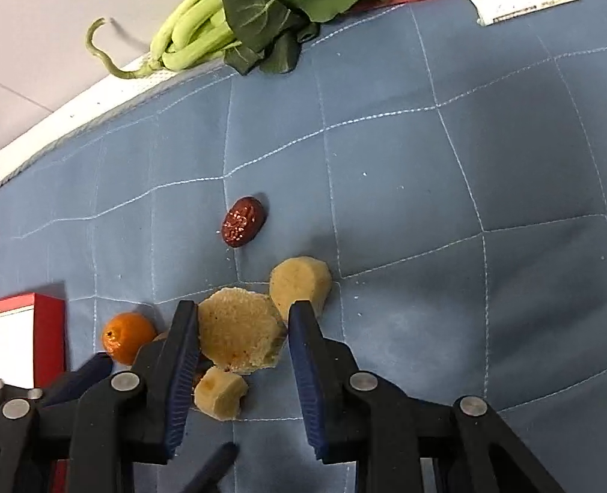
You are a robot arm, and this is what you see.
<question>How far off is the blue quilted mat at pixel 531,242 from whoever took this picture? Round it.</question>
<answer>5 inches</answer>
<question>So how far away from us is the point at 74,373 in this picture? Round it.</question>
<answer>6 inches</answer>
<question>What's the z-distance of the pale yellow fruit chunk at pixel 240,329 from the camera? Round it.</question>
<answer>4 inches</answer>
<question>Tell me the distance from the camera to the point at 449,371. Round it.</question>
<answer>5 inches</answer>
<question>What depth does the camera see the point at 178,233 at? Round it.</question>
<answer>9 inches</answer>
